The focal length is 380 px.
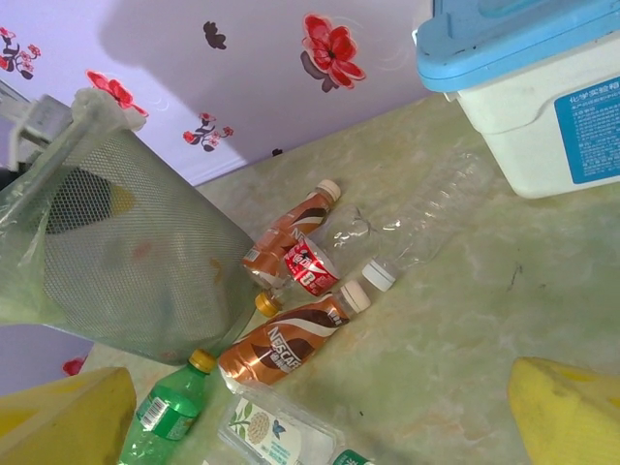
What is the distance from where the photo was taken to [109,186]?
35.6 cm

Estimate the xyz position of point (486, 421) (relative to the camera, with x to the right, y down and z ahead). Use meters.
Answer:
(0.128, 0.139, 0.274)

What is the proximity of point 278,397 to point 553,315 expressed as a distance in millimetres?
233

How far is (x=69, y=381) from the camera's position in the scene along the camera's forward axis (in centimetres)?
8.4

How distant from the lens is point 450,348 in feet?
1.047

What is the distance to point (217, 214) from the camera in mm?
488

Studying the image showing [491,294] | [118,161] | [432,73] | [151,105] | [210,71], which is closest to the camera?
[432,73]

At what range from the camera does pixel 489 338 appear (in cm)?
30.5

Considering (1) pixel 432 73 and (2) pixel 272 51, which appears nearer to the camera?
(1) pixel 432 73

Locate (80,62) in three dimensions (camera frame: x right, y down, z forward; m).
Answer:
(-0.402, -0.296, 0.647)

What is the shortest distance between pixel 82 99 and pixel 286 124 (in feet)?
1.141

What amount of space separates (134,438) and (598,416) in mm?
472

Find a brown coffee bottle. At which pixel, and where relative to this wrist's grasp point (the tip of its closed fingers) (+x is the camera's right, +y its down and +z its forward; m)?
[291,340], offset (-0.023, 0.068, 0.274)

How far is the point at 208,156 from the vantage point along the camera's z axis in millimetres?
774

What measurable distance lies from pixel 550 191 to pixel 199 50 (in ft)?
1.711

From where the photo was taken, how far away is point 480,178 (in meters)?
0.365

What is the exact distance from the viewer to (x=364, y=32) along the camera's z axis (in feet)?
1.643

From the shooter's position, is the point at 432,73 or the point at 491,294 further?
the point at 491,294
